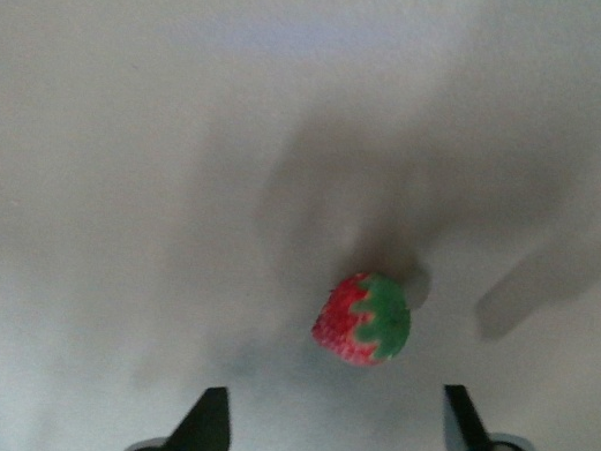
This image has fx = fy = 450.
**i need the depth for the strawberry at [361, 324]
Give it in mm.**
Somewhere near 139 mm.

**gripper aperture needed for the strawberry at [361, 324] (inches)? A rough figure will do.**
Best guess: 1 in.

